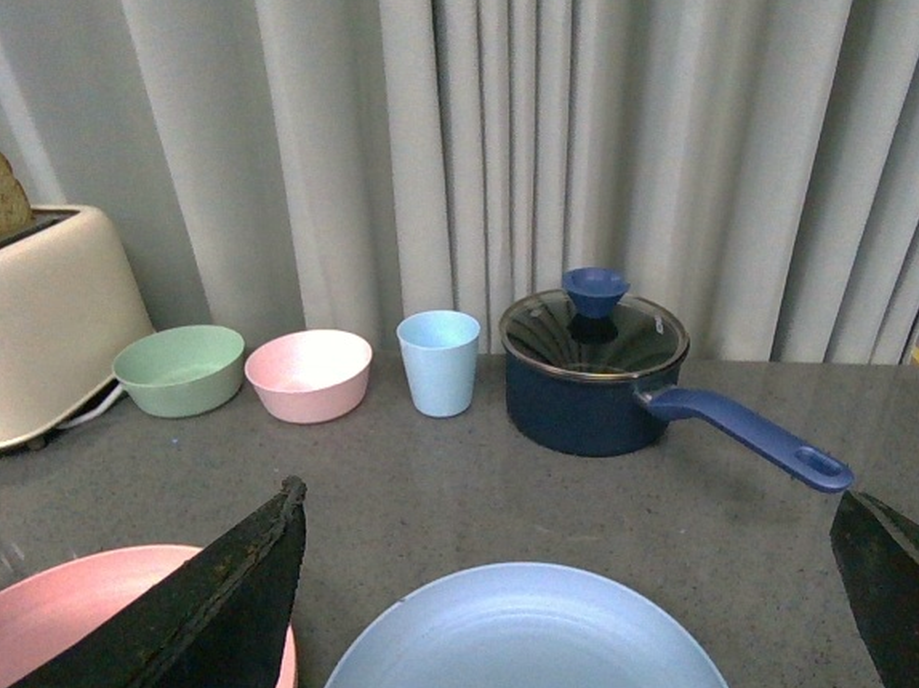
The pink plate located at (50, 610) lies to the gripper's left.
Judging by the wrist camera, the tool tip reaches alignment with the pink plate located at (50, 610) by moving down.
Along the tool axis, the pink plate located at (50, 610) sits beyond the tool tip by 0.179m.
